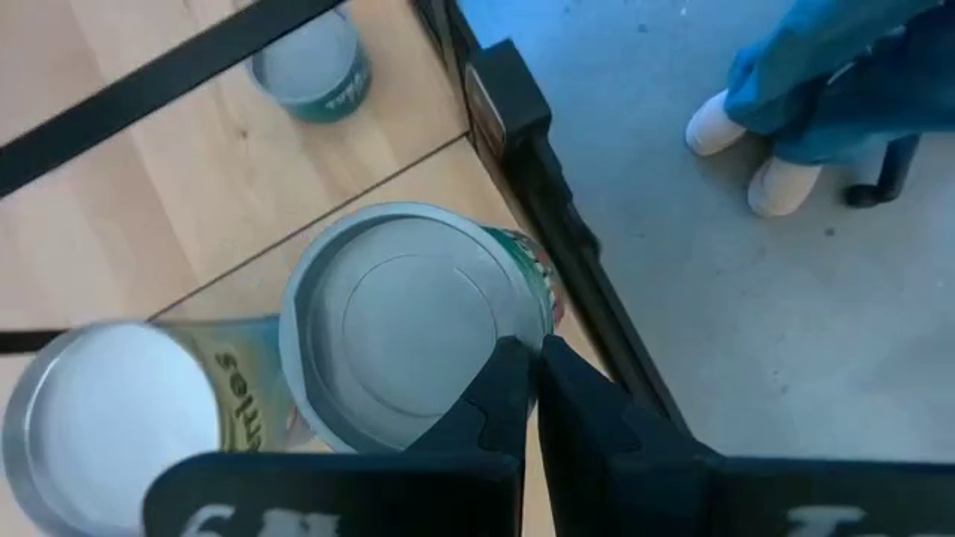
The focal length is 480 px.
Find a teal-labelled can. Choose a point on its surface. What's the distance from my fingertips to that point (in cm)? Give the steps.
Where the fingertips would meet: at (526, 357), depth ≈ 11.0 cm
Teal-labelled can: at (309, 69), depth ≈ 27.1 cm
Ahead = object depth - fingertip depth = 27.1 - 11.0 = 16.1 cm
Right of the fingertips ≈ -10.7 cm
Down from the fingertips ≈ -13.4 cm
Straight-line distance = √(ahead² + right² + down²) = √(16.1² + (-10.7)² + (-13.4)²) = 23.5 cm
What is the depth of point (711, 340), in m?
1.109
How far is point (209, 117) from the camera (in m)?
0.301
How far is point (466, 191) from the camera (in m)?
0.245
